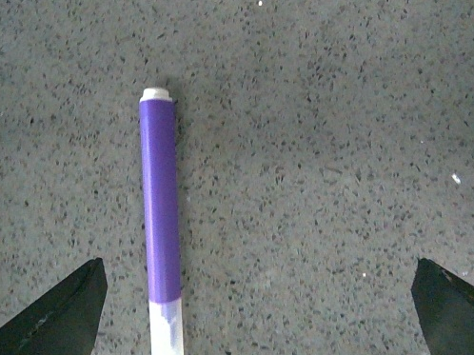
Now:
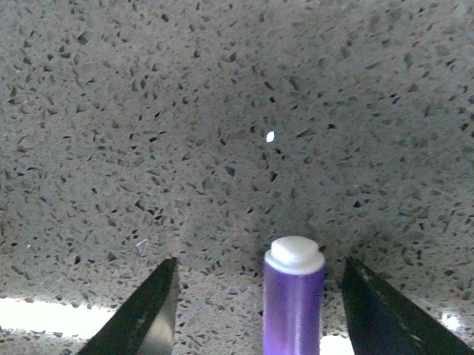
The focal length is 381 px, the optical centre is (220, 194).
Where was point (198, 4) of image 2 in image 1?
out of view
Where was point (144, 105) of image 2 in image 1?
[74, 24]
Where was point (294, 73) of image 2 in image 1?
[153, 4]
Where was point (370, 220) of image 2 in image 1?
[199, 80]
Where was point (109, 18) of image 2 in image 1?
out of view
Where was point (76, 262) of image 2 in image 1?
[31, 119]
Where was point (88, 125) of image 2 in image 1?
[42, 36]
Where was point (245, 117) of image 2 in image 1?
[129, 28]
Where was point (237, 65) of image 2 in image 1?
[124, 1]
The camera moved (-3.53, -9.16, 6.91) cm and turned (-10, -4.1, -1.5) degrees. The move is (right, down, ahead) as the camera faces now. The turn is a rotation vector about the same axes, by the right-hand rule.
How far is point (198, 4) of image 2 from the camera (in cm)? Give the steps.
Match in image 1: out of view, so can't triangulate
Estimated depth ≈ 9.4 cm
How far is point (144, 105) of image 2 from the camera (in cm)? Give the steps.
Match in image 1: (74, 24)
Lens distortion: small
With the camera's turn undone = (74, 24) rotated by (10, 4.1, 1.5) degrees = (97, -61)
Parallax in y = -61 - 105 = -166 px
Pixels from centre = -61 - 194 = -255 px
Depth = (focal length * move down - pixels from centre * move ahead) / parallax = (381 * (-9.16) - (-255) * 6.91) / (-166) = (-3489.96 - (-1762.05)) / (-166) = -1727.91 / (-166) = 10.4 cm
